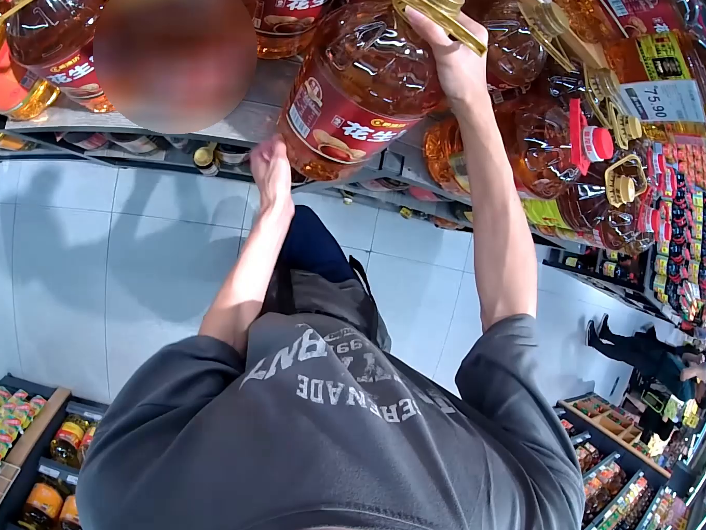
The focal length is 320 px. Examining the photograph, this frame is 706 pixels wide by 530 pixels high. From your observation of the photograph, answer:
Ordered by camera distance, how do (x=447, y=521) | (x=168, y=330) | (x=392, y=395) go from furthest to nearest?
(x=168, y=330) → (x=392, y=395) → (x=447, y=521)

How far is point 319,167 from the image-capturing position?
449 millimetres

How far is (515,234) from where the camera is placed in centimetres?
29.7

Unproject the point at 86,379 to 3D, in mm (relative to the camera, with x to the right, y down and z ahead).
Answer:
(-1344, 575, 1121)

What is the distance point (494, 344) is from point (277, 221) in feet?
0.99

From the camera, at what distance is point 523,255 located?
300 millimetres

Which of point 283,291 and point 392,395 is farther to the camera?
point 283,291

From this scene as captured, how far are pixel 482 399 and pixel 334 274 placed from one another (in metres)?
0.41

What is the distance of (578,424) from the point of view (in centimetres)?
230.4

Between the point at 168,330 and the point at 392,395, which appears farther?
the point at 168,330

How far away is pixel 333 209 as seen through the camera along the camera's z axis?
1.42m

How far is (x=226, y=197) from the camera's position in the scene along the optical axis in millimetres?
1277

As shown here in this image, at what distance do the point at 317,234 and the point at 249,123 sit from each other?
1.184ft

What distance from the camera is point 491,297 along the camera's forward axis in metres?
0.33

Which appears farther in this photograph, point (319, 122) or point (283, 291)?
point (283, 291)

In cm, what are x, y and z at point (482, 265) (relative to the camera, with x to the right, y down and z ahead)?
(14.4, -0.1, 33.5)

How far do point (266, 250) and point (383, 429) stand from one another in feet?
0.91

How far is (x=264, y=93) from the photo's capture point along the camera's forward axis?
0.47 metres

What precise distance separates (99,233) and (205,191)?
1.777ft

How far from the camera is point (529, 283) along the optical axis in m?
0.30

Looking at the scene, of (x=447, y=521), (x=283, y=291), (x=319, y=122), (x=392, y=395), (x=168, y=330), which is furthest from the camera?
(x=168, y=330)

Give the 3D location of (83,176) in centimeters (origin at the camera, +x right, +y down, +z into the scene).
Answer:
(-119.2, -43.7, 102.3)

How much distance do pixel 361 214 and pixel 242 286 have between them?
1.13 metres
